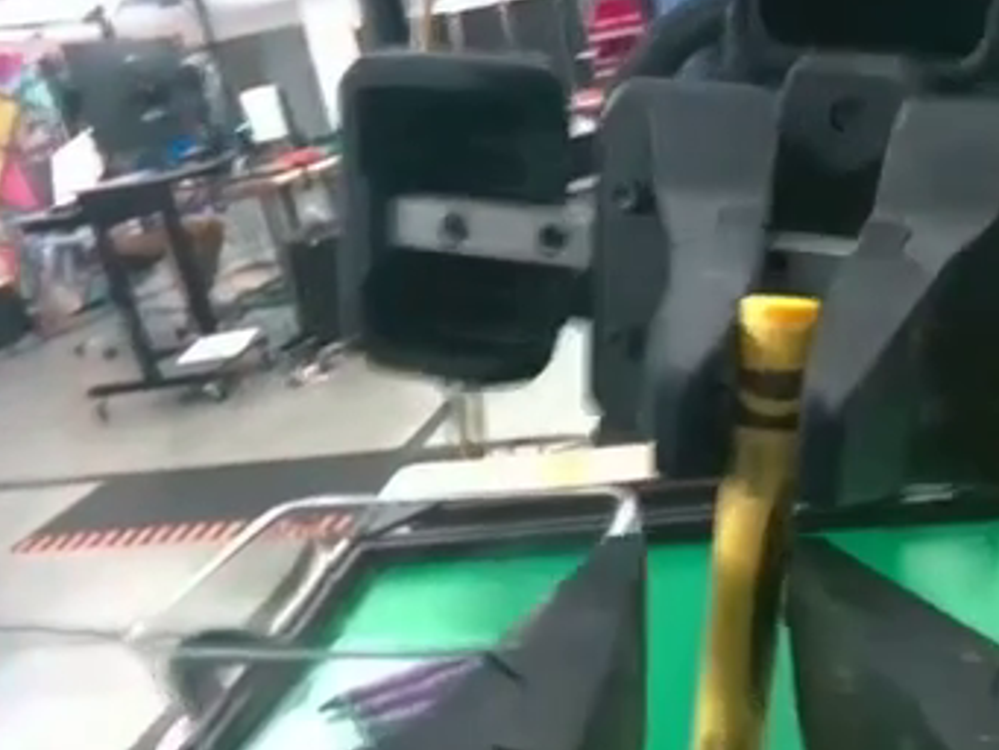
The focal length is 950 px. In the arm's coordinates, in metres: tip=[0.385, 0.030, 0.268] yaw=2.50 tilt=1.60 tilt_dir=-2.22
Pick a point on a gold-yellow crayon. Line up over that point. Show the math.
Gold-yellow crayon: pixel (733, 607)
Where the gripper would land: (720, 578)
Gap right in the image ~ 0.001 m
Gap up in the image ~ -0.006 m
Image right, in the arm's axes = (cos(yaw), sin(yaw)) = (cos(2.50), sin(2.50)) = (-0.801, 0.598)
Image up, in the arm's axes = (-sin(yaw), cos(yaw)) = (-0.598, -0.801)
Move = gap right * image right + gap up * image up = 0.001 * (-0.801, 0.598) + (-0.006) * (-0.598, -0.801) = (0.003, 0.005) m
Target = tip + move = (0.385, 0.030) + (0.003, 0.005) = (0.388, 0.035) m
Length of the move = sqrt(0.003**2 + 0.005**2) = 0.006 m
Lined up before the move (within 0.02 m)? 0.006 < 0.02, so yes
